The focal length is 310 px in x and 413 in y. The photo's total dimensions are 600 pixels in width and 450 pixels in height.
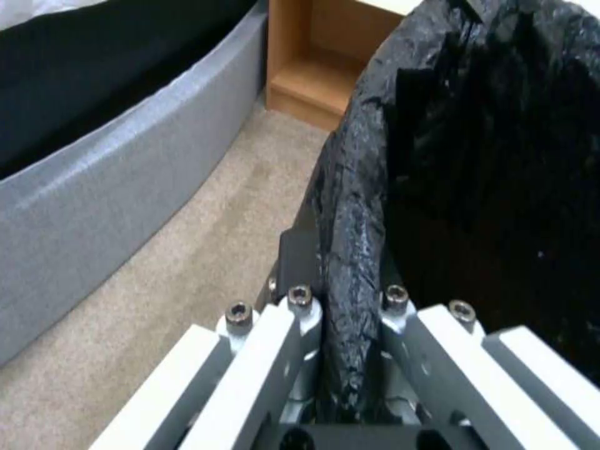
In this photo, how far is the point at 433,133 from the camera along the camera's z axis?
0.557 feet

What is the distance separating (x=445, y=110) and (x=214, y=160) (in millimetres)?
624

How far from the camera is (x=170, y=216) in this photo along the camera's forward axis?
0.626 meters

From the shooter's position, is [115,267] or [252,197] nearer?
[115,267]

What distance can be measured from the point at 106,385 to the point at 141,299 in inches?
4.52

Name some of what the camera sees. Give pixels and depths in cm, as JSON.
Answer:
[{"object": "crinkled black bag", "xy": [356, 250], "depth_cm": 10.2}]

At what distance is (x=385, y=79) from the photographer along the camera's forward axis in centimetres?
13.4

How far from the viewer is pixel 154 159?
0.540m

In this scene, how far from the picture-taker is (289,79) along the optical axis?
0.902 metres

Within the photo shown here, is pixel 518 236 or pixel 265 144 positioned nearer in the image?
pixel 518 236

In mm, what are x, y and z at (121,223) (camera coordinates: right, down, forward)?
(-304, 0, 520)

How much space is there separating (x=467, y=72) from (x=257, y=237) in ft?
1.693

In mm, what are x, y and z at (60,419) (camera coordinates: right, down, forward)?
(-325, 199, 410)

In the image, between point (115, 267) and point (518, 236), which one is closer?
point (518, 236)

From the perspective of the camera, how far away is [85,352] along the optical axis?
46.2 centimetres

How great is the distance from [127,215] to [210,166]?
221 mm

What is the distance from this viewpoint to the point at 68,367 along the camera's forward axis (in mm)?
447

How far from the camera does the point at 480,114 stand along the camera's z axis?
17.1cm
